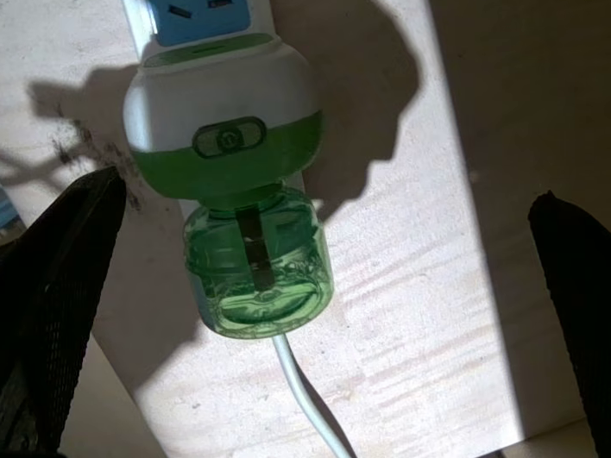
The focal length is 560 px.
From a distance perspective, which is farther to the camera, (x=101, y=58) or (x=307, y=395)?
(x=307, y=395)

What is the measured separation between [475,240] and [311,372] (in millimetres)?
111

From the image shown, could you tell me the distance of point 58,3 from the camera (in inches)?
8.25

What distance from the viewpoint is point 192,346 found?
287 millimetres

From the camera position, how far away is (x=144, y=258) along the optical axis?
0.257 m

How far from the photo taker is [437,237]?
0.283m

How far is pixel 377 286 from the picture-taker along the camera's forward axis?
0.942ft

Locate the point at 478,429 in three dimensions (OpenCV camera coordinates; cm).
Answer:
(10.4, 12.1, 34.2)

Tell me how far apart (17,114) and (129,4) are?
0.074 meters

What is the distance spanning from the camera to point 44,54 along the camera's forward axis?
0.219 meters

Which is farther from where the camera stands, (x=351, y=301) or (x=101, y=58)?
(x=351, y=301)

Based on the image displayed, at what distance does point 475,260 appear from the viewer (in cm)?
29.3

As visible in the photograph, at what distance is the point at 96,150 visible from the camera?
0.235 meters

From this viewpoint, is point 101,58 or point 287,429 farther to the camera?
point 287,429

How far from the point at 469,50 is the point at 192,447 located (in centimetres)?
25.7

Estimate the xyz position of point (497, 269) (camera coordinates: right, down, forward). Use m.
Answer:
(0.100, 0.021, 0.297)

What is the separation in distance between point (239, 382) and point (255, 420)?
0.029 metres
